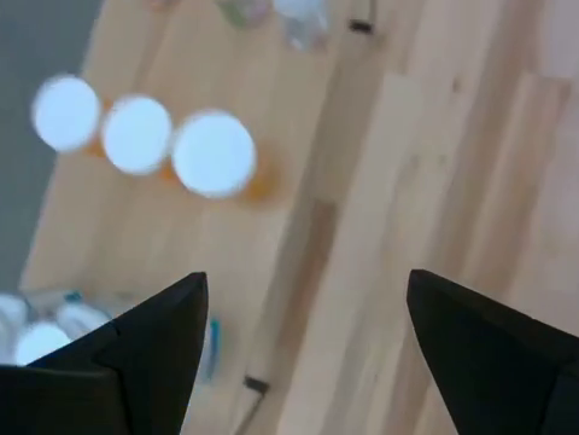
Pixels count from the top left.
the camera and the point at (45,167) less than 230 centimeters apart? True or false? True.
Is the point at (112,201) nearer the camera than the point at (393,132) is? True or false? True.
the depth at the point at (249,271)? About 27.5 centimeters.
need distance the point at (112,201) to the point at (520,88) About 39.4 centimeters.
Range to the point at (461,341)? About 8.1 centimeters.
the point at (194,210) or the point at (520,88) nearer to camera The point at (194,210).
